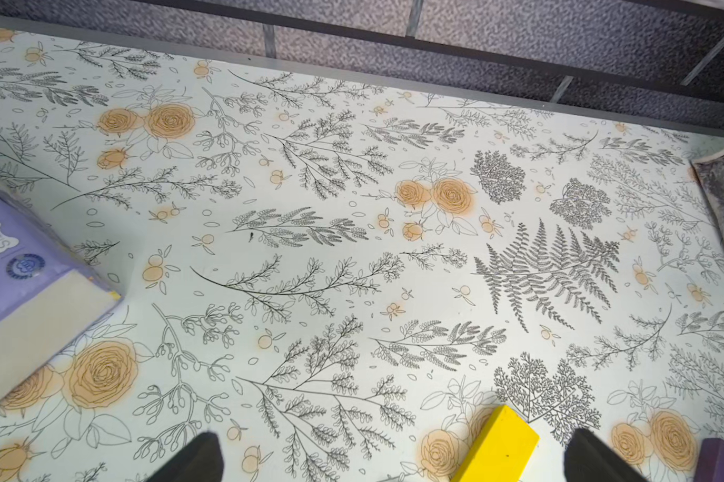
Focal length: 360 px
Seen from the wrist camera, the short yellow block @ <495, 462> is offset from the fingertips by 7.0 cm right.
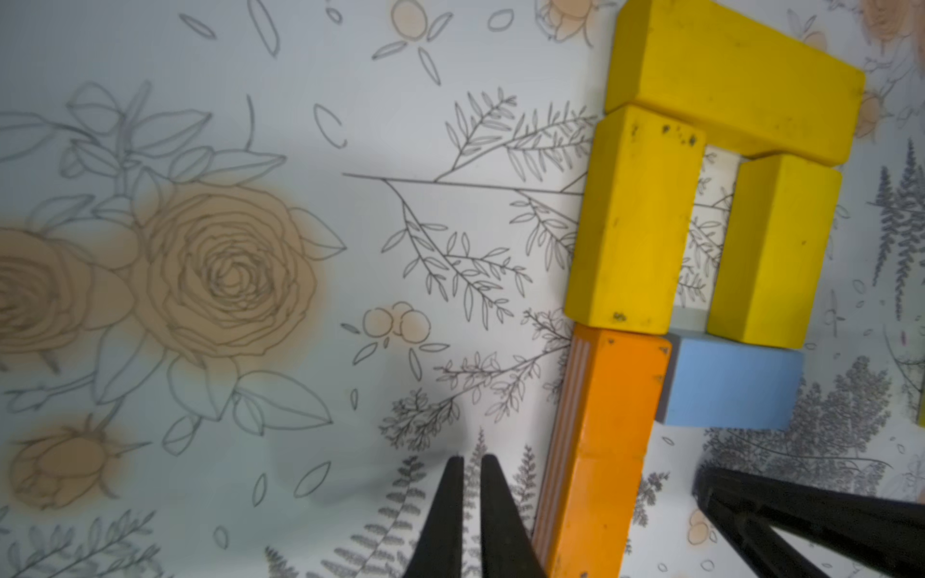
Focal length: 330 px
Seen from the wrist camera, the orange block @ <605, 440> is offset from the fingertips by 4.2 cm right.
